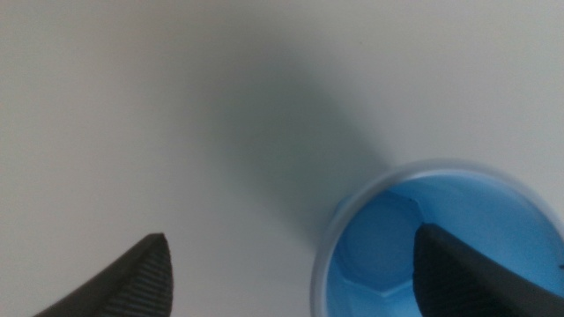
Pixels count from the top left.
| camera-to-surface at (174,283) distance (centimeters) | 18.6 |
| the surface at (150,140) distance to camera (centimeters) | 18.8 |
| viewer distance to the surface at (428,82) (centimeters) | 18.9 |
